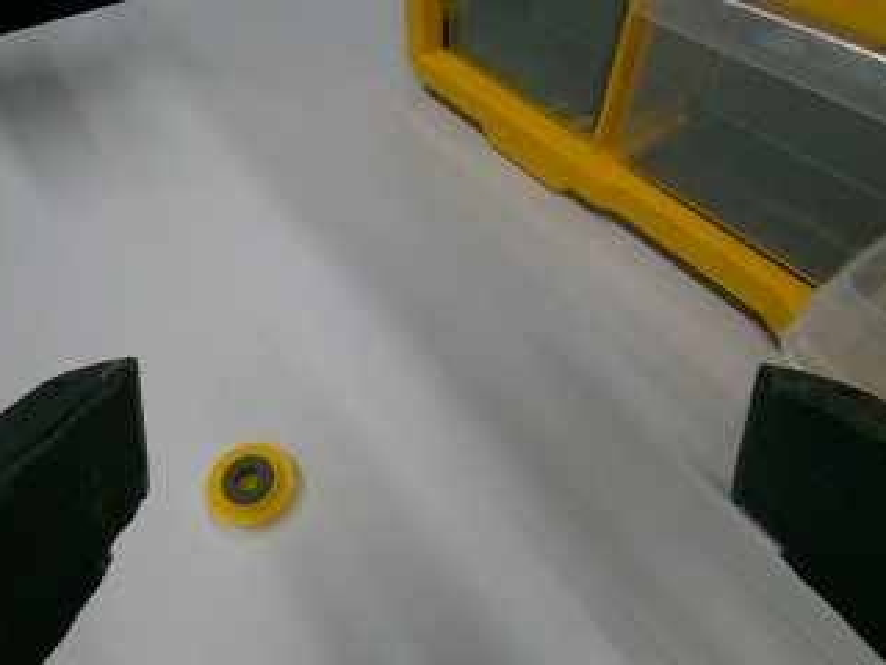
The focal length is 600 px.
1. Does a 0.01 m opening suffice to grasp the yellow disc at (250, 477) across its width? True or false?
False
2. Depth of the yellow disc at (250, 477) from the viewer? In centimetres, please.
20.9
